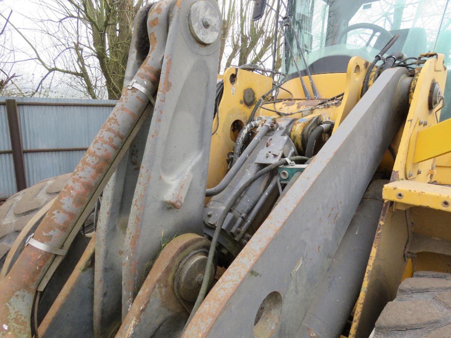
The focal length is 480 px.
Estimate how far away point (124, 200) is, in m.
1.904
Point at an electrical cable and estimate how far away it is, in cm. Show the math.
Location: (221, 222)
Endpoints: (183, 329), (283, 158)
Span in the image = √((283 − 183)² + (329 − 158)²) = 198 px
Physical span ≈ 77.1 cm
Depth = focal length × physical span / span in the image = 480 × 77.1 / 198 = 186.9 cm
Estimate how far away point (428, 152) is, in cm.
192.8
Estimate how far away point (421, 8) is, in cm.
272.4
